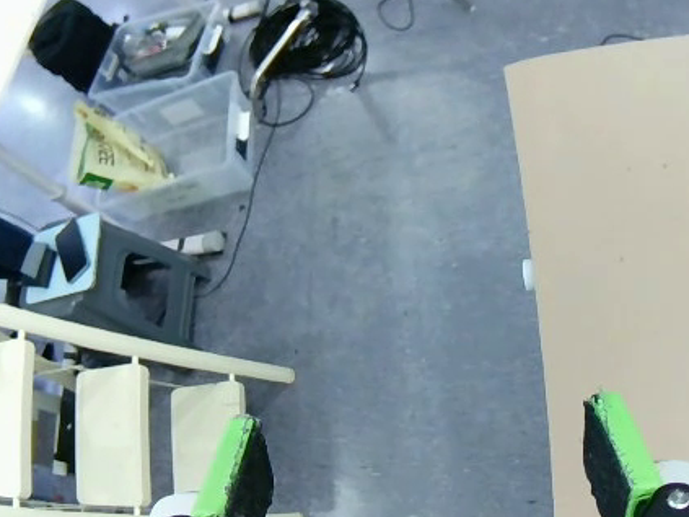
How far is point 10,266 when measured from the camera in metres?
1.91

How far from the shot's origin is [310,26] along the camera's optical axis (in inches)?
72.40

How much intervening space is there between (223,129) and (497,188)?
91.5 centimetres

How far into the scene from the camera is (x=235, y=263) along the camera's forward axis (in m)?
1.71

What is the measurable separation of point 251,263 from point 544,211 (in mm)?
1280

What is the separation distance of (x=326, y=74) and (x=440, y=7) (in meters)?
0.42

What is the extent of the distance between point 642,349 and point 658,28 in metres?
1.40

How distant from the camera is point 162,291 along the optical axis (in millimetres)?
1772

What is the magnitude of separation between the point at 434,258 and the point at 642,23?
91.8 cm

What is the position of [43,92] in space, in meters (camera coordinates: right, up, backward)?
(-1.478, 0.805, -2.541)

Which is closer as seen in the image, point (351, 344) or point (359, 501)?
point (359, 501)

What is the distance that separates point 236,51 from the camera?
2.04 m

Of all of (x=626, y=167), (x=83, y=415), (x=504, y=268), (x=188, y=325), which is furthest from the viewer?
(x=188, y=325)

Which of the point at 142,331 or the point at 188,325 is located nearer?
the point at 142,331

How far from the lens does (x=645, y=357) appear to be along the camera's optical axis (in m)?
0.41

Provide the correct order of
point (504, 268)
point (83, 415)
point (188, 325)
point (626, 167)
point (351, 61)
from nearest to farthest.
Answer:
1. point (626, 167)
2. point (83, 415)
3. point (504, 268)
4. point (188, 325)
5. point (351, 61)

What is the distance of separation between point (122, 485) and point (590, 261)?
1.07 meters

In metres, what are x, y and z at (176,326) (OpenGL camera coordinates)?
(-0.471, -0.187, -1.591)

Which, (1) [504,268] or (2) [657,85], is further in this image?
(1) [504,268]

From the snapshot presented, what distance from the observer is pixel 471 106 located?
61.77 inches

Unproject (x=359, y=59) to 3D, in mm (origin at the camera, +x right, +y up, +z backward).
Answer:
(37, 624, -1777)

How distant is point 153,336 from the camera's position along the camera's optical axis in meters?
1.50

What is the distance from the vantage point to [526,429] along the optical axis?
1244 millimetres
